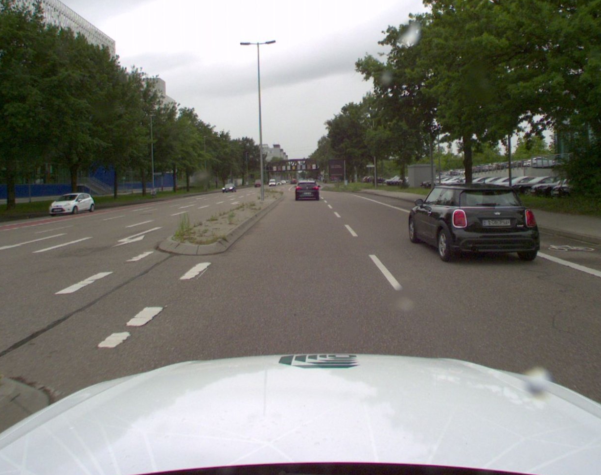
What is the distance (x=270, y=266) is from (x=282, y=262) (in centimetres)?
54

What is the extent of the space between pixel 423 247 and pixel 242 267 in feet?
13.8

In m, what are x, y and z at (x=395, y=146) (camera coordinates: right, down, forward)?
(9.43, -9.00, 46.23)

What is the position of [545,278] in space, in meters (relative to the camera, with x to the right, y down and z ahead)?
(3.72, 0.60, 7.23)

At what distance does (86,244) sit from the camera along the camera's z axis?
1319 centimetres

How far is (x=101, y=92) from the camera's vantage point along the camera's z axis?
43030mm

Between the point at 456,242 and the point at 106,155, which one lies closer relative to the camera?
the point at 456,242

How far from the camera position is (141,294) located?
6.63m

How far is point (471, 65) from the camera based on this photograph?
16143mm

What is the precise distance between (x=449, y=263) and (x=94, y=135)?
41.6m

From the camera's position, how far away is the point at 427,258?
9.16m

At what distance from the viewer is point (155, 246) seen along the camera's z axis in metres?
11.3

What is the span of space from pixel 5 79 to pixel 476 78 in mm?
39433

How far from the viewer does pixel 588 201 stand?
1659cm

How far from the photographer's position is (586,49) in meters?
12.0

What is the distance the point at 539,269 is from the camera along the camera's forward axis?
802cm

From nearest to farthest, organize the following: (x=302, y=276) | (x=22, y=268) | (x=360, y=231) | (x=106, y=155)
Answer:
(x=302, y=276)
(x=22, y=268)
(x=360, y=231)
(x=106, y=155)

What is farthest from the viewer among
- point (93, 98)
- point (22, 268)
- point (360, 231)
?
point (93, 98)

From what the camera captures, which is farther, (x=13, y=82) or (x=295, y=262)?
(x=13, y=82)

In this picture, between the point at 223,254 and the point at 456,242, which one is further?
the point at 223,254

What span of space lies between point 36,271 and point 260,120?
74.0 ft

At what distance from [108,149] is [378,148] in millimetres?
26638

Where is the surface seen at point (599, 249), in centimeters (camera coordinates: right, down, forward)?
(620, 23, 981)
